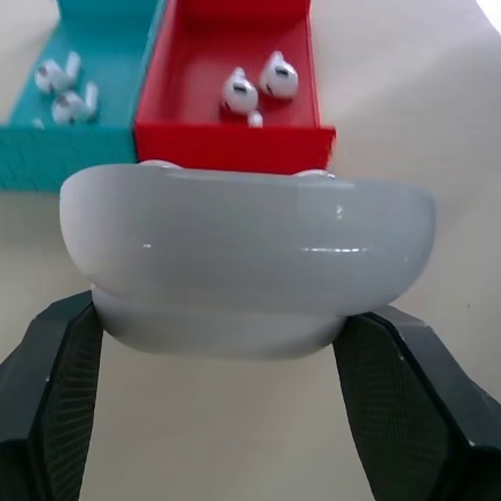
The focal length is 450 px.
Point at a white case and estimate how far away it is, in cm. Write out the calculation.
Pixel: (245, 269)
Edges: (69, 252), (419, 275)
Apparent size = sqrt((419 - 69)^2 + (275 - 252)^2) = 351 px
Physical size ≈ 5.8 cm
Distance from the camera = focal length * physical size / apparent size = 450 * 5.8 / 351 = 7.4 cm
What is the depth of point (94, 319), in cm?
8.8
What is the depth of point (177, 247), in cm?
7.1
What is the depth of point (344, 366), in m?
0.090
